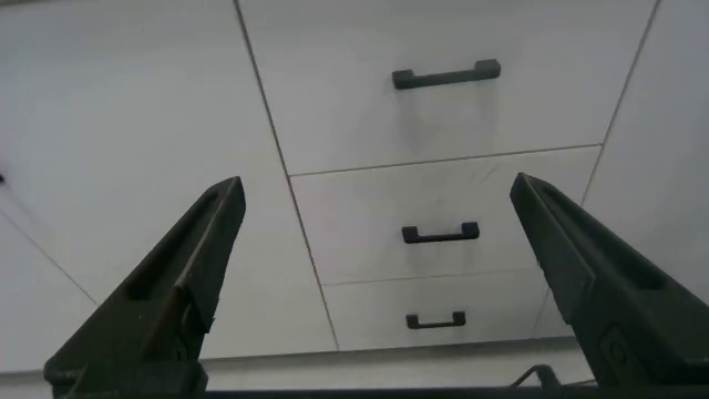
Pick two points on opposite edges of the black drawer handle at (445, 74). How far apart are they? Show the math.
Real size ~ 9.8 cm
Opposite edges: (393, 81), (500, 67)
Size in pixels = sqrt((500 - 393)**2 + (81 - 67)**2) = 108 px
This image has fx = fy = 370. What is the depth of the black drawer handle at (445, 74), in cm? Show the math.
Depth = focal length * real size / size in pixels = 370 * 9.8 / 108 = 33.6 cm
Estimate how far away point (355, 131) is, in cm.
39.5
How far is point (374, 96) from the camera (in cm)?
36.9
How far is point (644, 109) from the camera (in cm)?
38.4
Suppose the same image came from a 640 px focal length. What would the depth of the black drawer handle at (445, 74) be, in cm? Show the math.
Depth = focal length * real size / size in pixels = 640 * 9.8 / 108 = 58.1 cm
